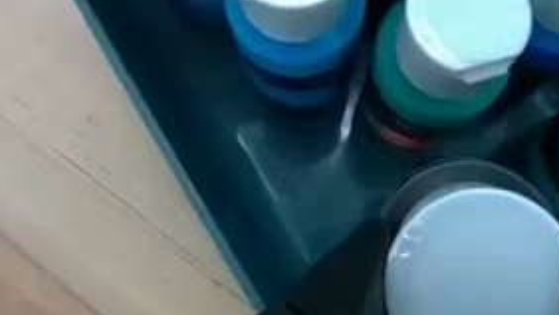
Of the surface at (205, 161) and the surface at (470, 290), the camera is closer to the surface at (470, 290).
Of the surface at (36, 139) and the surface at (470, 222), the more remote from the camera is the surface at (36, 139).
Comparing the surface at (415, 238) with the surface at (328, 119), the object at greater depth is the surface at (328, 119).
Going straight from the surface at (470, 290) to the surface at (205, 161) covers 13.5 cm.
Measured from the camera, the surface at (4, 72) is 23.6 cm away.
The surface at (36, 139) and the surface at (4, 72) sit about 2.6 cm from each other.
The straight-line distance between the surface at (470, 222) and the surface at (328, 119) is 14.3 cm.
